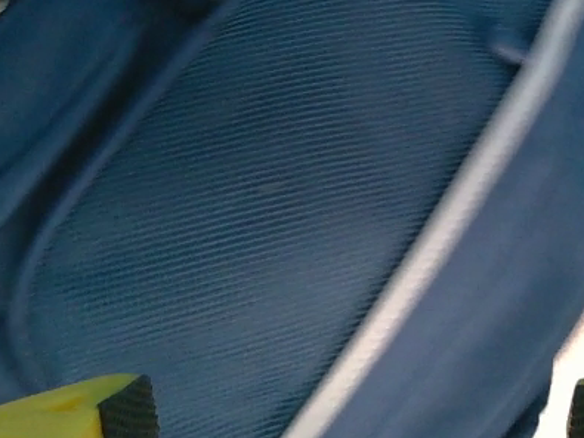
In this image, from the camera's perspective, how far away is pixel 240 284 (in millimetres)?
190

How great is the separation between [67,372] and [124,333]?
1.9 centimetres

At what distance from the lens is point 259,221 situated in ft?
0.640

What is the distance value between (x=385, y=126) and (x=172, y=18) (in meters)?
0.082

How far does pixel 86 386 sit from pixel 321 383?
11.7cm

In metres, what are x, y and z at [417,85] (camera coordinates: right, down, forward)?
(0.046, -0.049, 0.206)

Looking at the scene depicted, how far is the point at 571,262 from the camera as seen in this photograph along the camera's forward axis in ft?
0.751

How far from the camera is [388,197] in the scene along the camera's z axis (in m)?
0.205

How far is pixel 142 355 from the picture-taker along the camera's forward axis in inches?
6.97

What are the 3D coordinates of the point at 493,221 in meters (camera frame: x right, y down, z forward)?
(0.076, 0.001, 0.211)

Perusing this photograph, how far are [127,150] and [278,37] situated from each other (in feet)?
0.203

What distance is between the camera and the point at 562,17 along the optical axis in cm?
21.9

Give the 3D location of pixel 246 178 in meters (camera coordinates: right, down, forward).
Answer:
(-0.015, -0.014, 0.195)

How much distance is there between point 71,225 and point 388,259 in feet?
0.340

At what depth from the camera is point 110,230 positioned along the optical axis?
17.8cm

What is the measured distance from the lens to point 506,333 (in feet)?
0.721

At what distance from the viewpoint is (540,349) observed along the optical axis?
225 mm

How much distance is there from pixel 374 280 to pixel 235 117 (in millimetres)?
74
